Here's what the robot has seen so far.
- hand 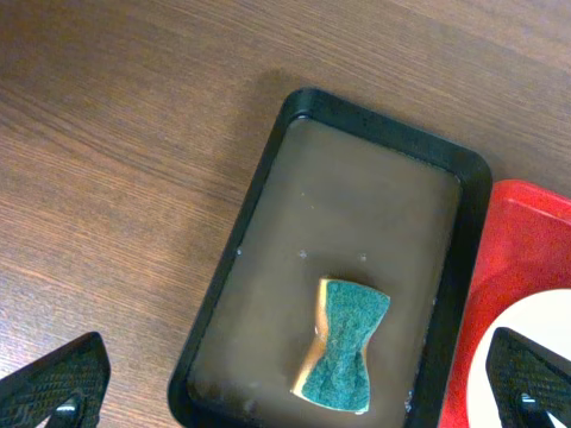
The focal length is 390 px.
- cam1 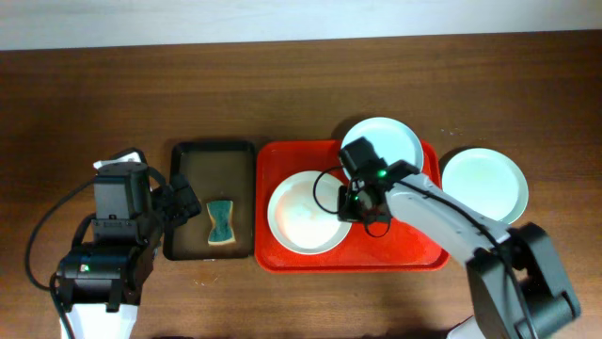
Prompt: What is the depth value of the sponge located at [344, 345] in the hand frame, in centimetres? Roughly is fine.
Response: 29

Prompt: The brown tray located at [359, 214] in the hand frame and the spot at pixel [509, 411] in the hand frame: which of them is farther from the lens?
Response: brown tray located at [359, 214] in the hand frame

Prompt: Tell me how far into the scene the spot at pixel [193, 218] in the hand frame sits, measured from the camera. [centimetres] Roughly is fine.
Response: 32

